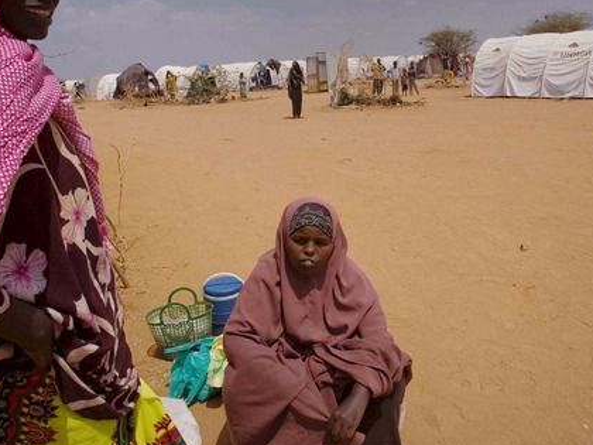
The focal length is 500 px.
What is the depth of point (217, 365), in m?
2.906
